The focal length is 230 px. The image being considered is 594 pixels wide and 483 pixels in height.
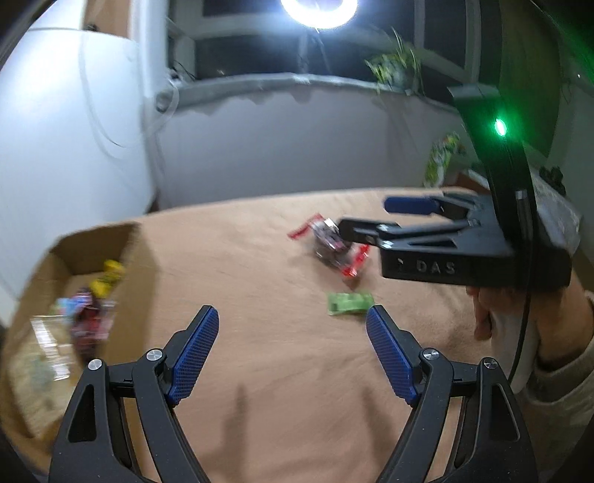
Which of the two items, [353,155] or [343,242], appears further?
[353,155]

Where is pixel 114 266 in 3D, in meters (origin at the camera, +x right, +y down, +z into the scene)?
(-0.209, 0.023, 0.208)

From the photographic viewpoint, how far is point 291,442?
116mm

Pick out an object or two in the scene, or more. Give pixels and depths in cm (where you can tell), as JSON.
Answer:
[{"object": "green packet", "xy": [349, 303], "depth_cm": 20.9}, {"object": "cardboard box", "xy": [74, 282]}, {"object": "red packet", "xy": [330, 243], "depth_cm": 23.8}, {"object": "ring light", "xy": [319, 11]}]

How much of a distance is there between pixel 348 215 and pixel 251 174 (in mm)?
504

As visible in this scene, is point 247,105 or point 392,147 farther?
point 392,147

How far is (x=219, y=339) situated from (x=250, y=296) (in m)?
0.053

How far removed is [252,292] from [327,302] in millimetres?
74

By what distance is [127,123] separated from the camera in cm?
40.9

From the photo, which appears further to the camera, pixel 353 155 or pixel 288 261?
pixel 353 155

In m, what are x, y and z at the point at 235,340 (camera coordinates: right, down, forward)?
(-0.048, 0.079, 0.180)

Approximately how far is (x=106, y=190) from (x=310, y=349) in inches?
19.04

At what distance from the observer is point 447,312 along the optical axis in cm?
19.8

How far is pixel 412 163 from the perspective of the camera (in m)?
0.856

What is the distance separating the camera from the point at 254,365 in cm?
16.3

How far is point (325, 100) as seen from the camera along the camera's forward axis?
0.621 m

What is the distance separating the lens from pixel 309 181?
795mm

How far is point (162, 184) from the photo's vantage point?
668mm
